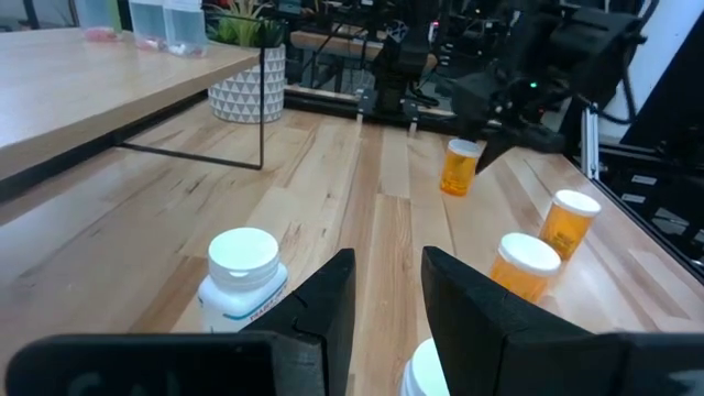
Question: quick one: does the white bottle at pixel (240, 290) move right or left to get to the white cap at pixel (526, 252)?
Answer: right

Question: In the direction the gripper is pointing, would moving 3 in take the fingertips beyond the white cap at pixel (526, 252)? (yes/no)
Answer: no

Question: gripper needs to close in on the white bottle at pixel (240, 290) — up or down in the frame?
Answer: down

